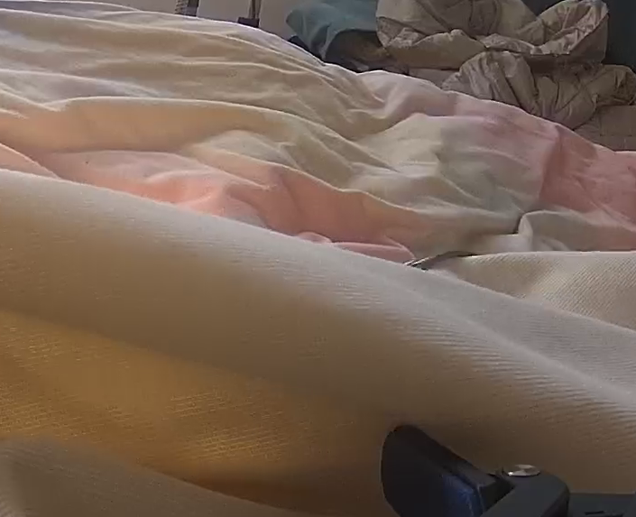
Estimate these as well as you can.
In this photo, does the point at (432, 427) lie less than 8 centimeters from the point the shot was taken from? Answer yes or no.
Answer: No
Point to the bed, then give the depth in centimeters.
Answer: (92, 99), 38.6 centimeters
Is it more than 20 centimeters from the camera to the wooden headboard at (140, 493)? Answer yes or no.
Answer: I can't tell, because I don't see any wooden headboard.
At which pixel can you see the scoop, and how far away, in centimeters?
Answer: No scoop in view, so I can't say.
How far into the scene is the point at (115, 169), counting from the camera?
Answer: The depth is 34.5 centimeters.
